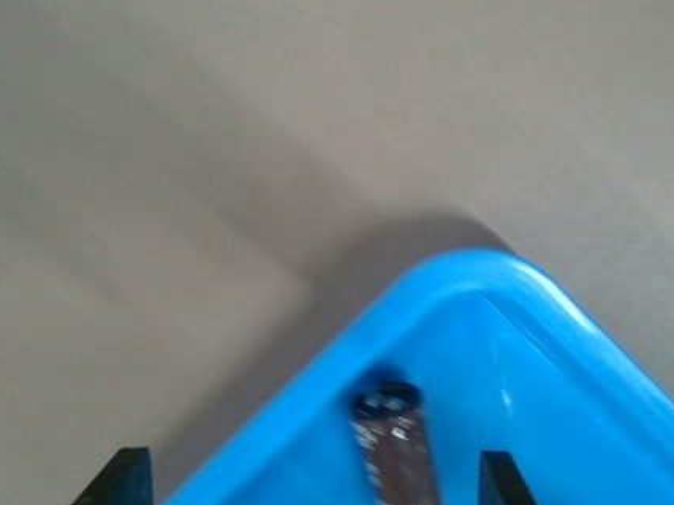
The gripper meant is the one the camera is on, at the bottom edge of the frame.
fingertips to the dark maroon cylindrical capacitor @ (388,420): 6.5 cm.
